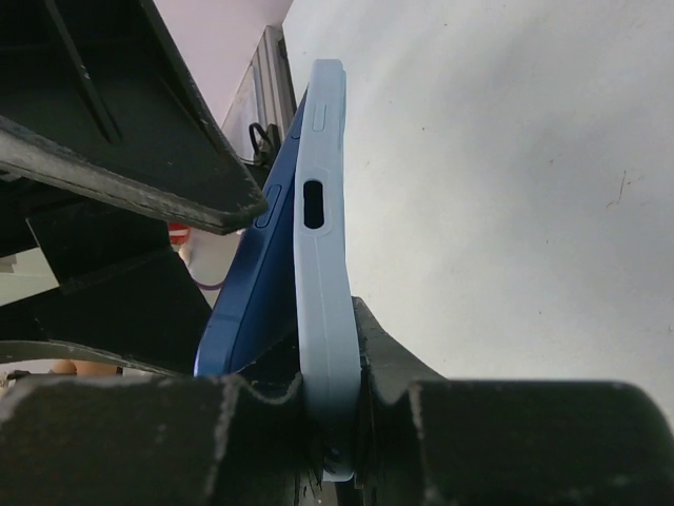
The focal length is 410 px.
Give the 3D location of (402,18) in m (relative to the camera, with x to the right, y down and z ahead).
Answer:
(0.053, -0.206, 0.355)

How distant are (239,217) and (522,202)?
19.0 centimetres

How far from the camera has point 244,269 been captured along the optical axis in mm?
102

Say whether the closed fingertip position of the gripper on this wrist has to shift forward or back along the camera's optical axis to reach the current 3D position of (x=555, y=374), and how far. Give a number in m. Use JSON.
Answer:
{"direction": "forward", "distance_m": 0.055}

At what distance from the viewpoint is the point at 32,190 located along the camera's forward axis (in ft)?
0.511

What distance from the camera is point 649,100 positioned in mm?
184

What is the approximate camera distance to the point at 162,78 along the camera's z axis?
4.33 inches

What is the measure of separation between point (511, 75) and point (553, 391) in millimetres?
263

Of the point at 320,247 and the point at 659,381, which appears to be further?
the point at 659,381

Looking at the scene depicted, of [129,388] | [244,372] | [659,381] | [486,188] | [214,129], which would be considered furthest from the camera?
[486,188]

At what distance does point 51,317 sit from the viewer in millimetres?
159

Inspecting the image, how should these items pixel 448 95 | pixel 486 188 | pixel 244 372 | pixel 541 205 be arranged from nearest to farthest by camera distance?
pixel 244 372 < pixel 541 205 < pixel 486 188 < pixel 448 95

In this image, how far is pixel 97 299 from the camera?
168 mm

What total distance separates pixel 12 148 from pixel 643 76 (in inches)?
9.46

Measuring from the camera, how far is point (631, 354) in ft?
0.583

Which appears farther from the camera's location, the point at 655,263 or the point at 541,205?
the point at 541,205

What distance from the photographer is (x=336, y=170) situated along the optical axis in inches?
4.60

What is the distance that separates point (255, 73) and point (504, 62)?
53.1 cm

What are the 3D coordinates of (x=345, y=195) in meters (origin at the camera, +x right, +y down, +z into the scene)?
(0.004, -0.058, 0.400)

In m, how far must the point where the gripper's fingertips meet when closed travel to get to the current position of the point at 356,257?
0.223

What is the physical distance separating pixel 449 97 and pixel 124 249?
234mm

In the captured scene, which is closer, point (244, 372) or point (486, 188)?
point (244, 372)

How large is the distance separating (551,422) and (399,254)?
11.43 inches

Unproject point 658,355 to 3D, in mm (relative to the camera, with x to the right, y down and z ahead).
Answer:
(132, 42, 169)

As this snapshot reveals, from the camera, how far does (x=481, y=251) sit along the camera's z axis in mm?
253

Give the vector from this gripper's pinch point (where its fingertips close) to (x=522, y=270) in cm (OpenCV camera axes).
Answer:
(10.2, -0.9, 7.8)

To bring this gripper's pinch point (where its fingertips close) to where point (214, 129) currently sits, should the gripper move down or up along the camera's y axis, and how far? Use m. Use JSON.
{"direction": "up", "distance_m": 0.048}
